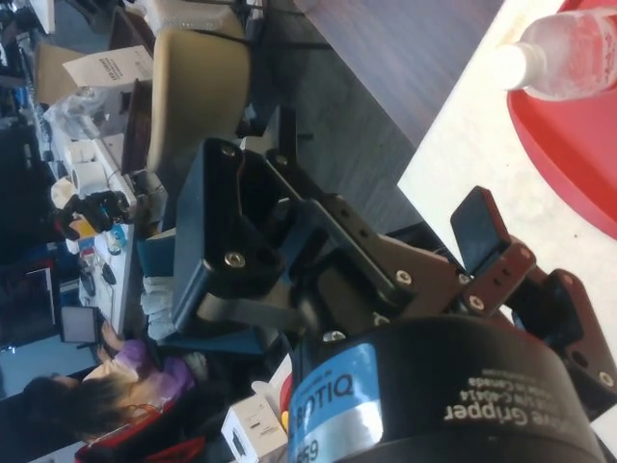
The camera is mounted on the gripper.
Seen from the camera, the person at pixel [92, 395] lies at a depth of 108in.
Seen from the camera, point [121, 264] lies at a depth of 100in.
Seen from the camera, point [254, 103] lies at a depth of 108in.
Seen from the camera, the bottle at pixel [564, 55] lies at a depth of 17in.
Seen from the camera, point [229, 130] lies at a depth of 87in.
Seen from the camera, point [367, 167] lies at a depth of 86in.
